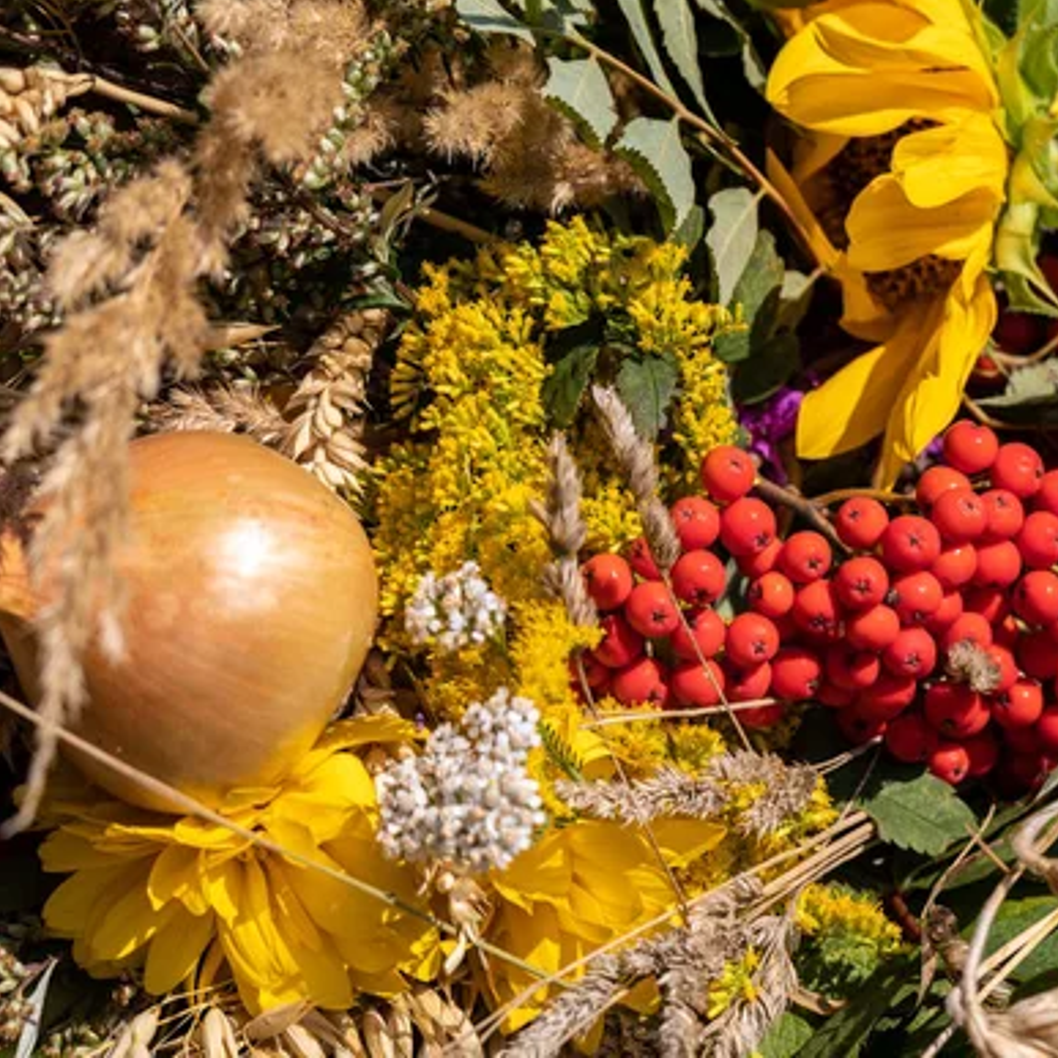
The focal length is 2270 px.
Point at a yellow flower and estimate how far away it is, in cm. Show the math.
Position in the image: (244, 887)
Opposite edges: (58, 887), (416, 887)
Span in pixels = 416 - 58 = 358 px
Actual span ≈ 6.9 cm
Distance from the camera = focal length · actual span / span in pixels = 2270 · 6.9 / 358 = 43.8 cm
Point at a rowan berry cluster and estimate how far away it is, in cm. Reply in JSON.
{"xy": [895, 613], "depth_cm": 45.2}
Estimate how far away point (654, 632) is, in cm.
44.8
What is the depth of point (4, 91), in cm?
42.1
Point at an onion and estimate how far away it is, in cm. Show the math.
Position in the image: (211, 619)
Opposite edges: (113, 788), (293, 466)
Span in pixels = √((293 - 113)² + (788 - 466)²) = 369 px
Actual span ≈ 6.9 cm
Distance from the camera = focal length · actual span / span in pixels = 2270 · 6.9 / 369 = 42.4 cm
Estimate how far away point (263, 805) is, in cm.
44.2
